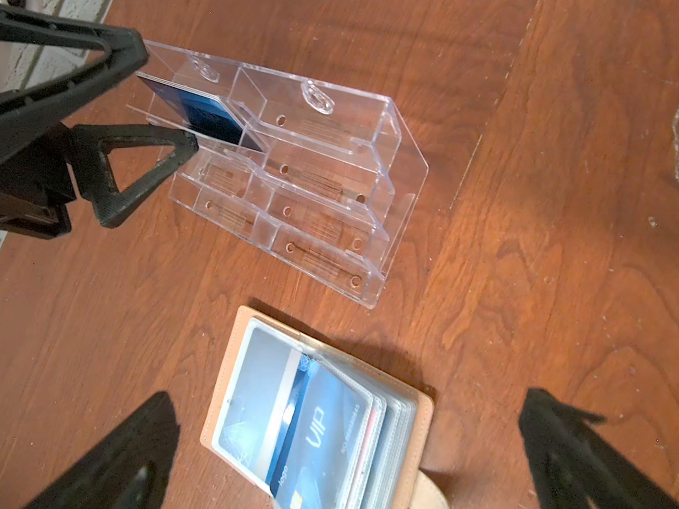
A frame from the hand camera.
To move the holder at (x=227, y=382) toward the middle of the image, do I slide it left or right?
Right.
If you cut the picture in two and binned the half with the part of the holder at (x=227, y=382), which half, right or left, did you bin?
Left.
